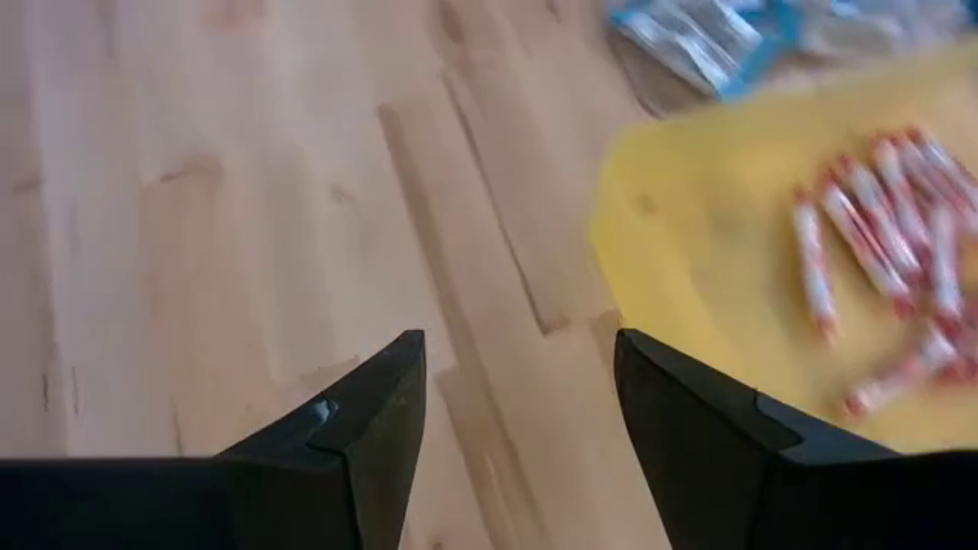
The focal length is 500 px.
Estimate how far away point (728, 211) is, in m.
0.280
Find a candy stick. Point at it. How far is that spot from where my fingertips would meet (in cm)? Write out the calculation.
Where the fingertips would meet: pixel (535, 357), depth ≈ 10.9 cm
Candy stick: pixel (819, 297), depth ≈ 25.5 cm
Ahead = object depth - fingertip depth = 25.5 - 10.9 = 14.6 cm
Right of the fingertips ≈ 16.2 cm
Down from the fingertips ≈ -0.6 cm
Total distance = √(ahead² + right² + down²) = √(14.6² + 16.2² + (-0.6)²) = 21.8 cm
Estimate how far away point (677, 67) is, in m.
0.300
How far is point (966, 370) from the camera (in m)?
0.252
